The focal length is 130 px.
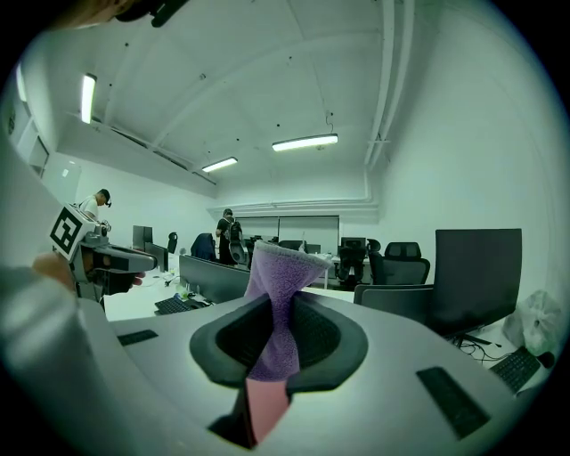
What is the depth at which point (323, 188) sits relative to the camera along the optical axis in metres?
3.366

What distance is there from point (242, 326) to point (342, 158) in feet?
12.714

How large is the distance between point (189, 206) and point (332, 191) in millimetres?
4328

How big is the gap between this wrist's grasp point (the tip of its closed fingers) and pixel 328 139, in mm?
2501

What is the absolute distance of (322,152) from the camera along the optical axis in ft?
9.938

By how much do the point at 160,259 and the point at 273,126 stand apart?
2.972 metres

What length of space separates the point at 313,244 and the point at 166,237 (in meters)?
4.083

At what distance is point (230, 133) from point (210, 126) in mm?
463

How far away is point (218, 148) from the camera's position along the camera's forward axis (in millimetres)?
3105

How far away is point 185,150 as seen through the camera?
3.072 metres

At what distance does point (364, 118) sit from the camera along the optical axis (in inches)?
75.51

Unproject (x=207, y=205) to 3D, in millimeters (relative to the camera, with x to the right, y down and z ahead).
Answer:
(-2759, -720, 4501)

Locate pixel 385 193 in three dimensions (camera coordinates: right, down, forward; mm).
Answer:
(2242, -693, 2525)

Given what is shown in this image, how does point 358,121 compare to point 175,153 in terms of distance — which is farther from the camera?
point 175,153

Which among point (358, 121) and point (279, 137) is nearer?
point (358, 121)

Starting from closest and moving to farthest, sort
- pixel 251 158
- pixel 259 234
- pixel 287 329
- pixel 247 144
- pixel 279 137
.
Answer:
1. pixel 287 329
2. pixel 279 137
3. pixel 247 144
4. pixel 251 158
5. pixel 259 234

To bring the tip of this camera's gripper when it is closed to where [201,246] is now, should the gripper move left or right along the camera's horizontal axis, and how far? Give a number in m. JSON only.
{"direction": "left", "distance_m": 1.218}

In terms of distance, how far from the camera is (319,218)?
144.80 inches

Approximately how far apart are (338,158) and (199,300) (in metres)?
3.803

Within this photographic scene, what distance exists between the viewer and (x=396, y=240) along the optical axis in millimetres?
1990

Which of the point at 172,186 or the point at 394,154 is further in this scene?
the point at 172,186

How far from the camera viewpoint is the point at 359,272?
2.325m

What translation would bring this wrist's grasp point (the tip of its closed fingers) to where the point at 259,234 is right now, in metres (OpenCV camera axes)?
(-0.785, 0.264, 4.253)

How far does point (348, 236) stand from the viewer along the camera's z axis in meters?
3.214

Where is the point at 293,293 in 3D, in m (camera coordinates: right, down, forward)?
(0.007, 0.050, 0.092)

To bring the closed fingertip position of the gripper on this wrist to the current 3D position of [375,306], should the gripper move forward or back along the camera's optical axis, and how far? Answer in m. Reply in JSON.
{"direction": "forward", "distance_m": 0.283}

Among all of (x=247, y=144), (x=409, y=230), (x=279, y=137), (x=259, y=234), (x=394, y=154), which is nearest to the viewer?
(x=409, y=230)
